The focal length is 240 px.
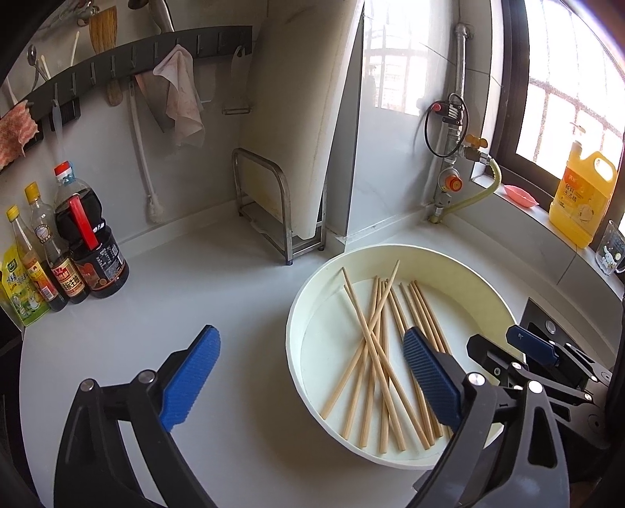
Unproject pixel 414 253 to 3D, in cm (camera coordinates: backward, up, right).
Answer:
(-33.4, 1.3, 15.4)

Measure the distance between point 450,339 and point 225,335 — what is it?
0.313m

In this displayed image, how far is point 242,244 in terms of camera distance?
46.3cm

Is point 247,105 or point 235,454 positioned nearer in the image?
point 235,454

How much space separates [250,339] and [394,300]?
0.209 m

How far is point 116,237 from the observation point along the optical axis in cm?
38.6

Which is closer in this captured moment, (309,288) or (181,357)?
(181,357)

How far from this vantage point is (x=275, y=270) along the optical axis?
16.16 inches

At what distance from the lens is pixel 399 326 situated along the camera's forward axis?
0.290 metres

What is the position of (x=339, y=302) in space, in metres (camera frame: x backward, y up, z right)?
(-0.324, -0.055, 0.038)

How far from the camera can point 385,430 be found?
0.190 meters

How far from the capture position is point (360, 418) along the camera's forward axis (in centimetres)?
20.5

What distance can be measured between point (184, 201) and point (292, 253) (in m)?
0.271

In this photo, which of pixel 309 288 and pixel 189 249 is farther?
pixel 189 249

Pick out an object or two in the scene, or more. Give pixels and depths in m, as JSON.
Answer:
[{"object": "worktop", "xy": [175, 282], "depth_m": 0.377}]

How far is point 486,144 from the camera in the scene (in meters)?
0.344

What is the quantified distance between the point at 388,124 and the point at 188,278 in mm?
430

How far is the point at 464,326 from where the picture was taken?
11.35 inches
